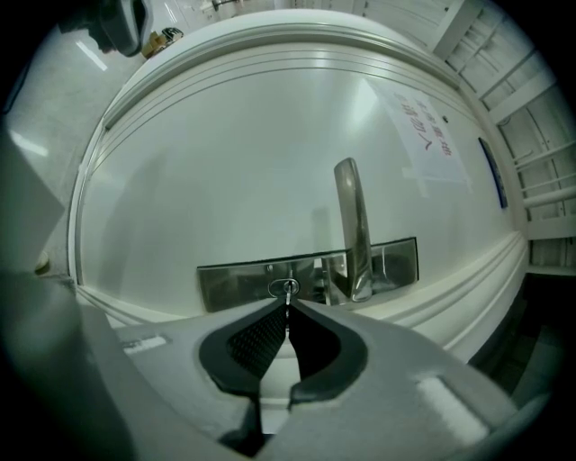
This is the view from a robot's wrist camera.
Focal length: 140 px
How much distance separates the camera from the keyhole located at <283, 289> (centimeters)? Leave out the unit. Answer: 15.5
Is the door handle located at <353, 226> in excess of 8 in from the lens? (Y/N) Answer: N
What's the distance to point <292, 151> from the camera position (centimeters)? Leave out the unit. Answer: 18.3
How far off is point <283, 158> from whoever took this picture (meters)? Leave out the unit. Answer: 0.182
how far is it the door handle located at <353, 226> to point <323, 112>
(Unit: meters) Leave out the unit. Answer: 0.218
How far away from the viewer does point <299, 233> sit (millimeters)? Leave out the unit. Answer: 169
